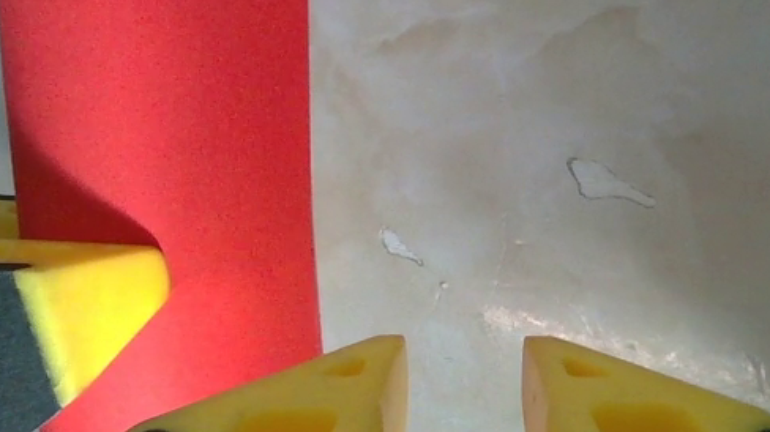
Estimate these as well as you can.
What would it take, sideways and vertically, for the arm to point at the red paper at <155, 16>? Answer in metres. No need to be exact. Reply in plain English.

In the plane perpendicular to the gripper's axis, the tool must move to align with the red paper at <155, 16> by 0.08 m to the left and 0.03 m up.

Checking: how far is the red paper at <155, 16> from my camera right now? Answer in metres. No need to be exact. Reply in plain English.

The estimated depth of the red paper at <155, 16> from the camera is 0.16 m.

